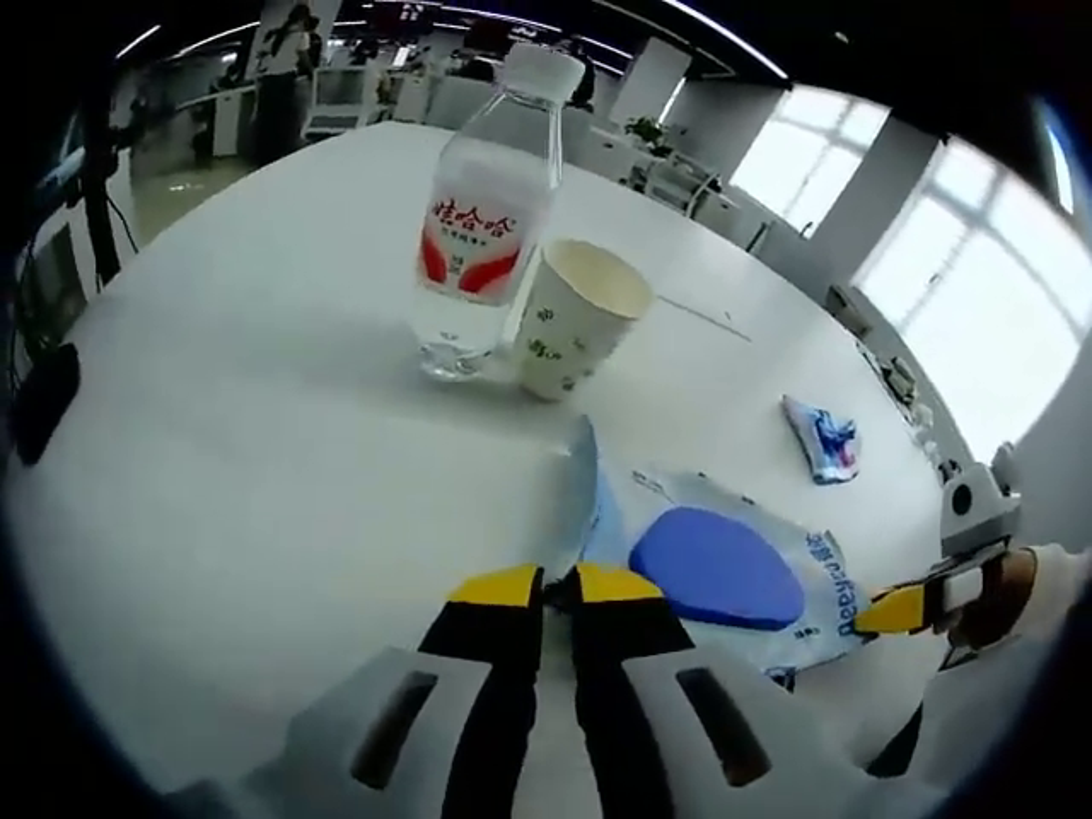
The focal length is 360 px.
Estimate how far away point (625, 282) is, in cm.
20.1
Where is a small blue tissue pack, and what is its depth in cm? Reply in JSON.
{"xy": [823, 435], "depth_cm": 30.7}
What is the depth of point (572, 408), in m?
0.227
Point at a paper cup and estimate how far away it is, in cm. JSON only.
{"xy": [577, 314], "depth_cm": 16.6}
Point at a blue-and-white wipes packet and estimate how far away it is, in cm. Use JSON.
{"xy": [717, 565], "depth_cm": 15.0}
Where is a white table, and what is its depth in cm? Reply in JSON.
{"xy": [256, 427], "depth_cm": 13.5}
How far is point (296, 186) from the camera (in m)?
0.288
